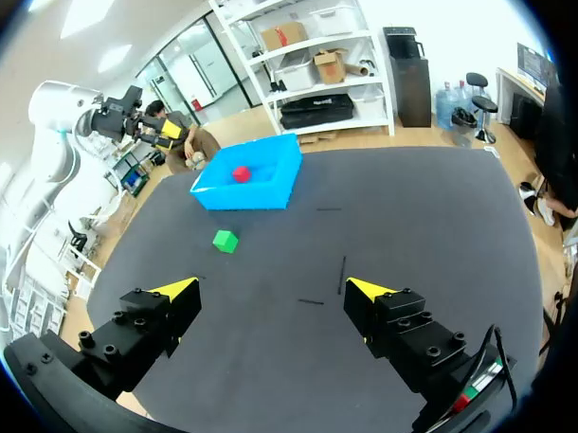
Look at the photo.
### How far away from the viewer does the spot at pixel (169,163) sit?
Roughly 1.74m.

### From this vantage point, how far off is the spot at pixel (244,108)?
Roughly 3.44m.

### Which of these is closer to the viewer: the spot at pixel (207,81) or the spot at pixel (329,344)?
The spot at pixel (329,344).

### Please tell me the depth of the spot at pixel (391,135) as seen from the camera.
Roughly 1.55m.

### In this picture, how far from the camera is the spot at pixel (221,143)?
Roughly 2.68m.

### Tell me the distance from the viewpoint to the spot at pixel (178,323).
Roughly 0.08m.

